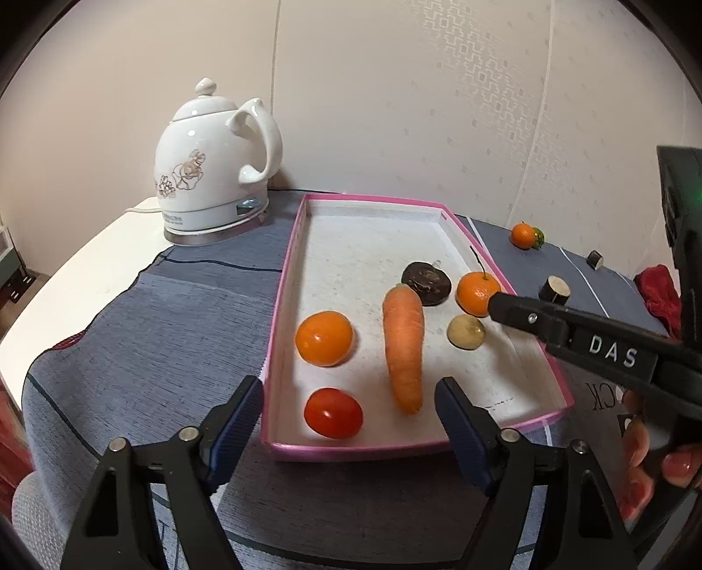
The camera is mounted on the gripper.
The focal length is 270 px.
**Question:** Of pixel 320,176 and pixel 281,226, which sits deeper in the scene?
**Answer:** pixel 320,176

**Question:** is pixel 306,373 more distant from the lens than pixel 337,108
True or false?
**Answer:** False.

**Question:** is pixel 258,351 further away than 10 centimetres from cam
True or false?
**Answer:** True.

**Question:** Checking: how far is pixel 429,375 from my camera right now, in centimetres? Just the number.
**Answer:** 16.9

**Question:** Estimate the true distance between pixel 281,226 and pixel 337,108. (Unit: centimetres) Just the number.
**Answer:** 19.2

**Question:** Please estimate how far pixel 429,375 lies from pixel 258,351. (Unit: centimetres) Just the number.
**Answer:** 11.5

**Question:** I need the actual distance from pixel 567,192 to pixel 320,176, not the on-screen one. (Unit: centimetres) Just the number.
**Answer:** 41.0

**Question:** Pixel 567,192 is how far from the camera, in centimetres? Just the number.
**Answer:** 30.3

